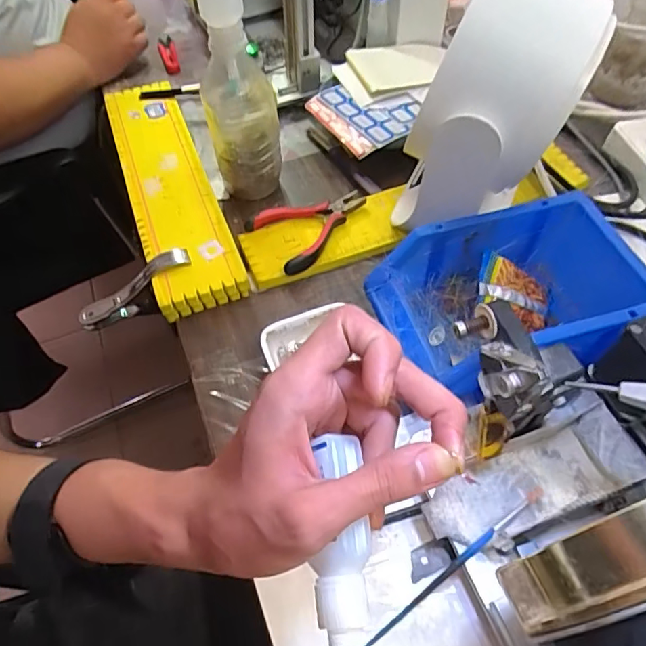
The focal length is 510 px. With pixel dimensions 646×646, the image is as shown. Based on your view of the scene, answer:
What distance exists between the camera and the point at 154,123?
0.59 metres

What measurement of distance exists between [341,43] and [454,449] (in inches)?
24.89

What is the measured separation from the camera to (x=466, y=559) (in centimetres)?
31.4

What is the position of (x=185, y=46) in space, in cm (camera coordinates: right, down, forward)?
(-21.0, -41.8, 77.3)

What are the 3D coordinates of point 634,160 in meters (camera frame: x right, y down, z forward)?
(0.305, -0.160, 0.522)

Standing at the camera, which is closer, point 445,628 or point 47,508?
point 47,508

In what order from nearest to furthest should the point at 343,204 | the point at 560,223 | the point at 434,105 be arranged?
the point at 434,105 → the point at 560,223 → the point at 343,204

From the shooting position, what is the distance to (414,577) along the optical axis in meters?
0.33

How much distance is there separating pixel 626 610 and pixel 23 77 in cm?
67.6

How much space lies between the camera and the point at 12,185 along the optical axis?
27.06 inches

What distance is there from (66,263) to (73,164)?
17.9 centimetres

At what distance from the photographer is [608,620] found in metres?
0.16

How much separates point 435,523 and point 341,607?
13.9cm

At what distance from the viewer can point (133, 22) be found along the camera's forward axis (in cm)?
69.8

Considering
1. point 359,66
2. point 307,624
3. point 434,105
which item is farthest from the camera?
point 359,66

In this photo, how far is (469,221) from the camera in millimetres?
397

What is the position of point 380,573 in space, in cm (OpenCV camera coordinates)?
(3.7, 16.3, 33.0)

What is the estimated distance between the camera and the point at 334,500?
0.617 ft

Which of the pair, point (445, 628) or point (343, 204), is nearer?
point (445, 628)

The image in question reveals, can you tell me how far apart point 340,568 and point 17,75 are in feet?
1.98

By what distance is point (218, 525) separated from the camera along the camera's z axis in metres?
0.20

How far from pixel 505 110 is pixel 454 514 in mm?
265

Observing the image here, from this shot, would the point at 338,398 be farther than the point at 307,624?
No
